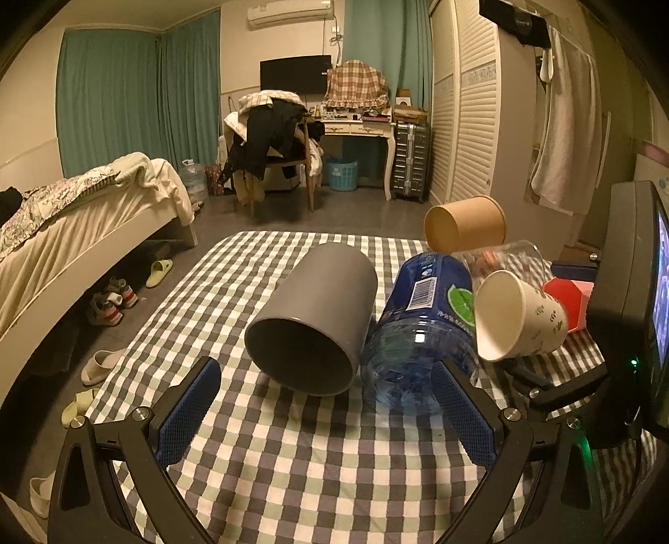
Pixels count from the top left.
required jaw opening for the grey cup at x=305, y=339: 6.3 cm
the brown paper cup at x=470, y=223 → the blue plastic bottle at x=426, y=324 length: 20.5 cm
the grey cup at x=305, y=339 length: 11.2 cm
